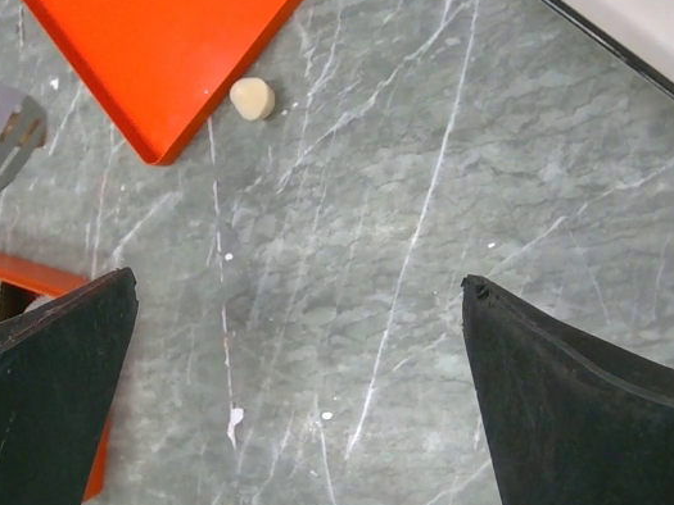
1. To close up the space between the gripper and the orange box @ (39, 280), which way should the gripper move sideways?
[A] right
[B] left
B
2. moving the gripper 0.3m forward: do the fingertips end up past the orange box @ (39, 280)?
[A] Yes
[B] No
A
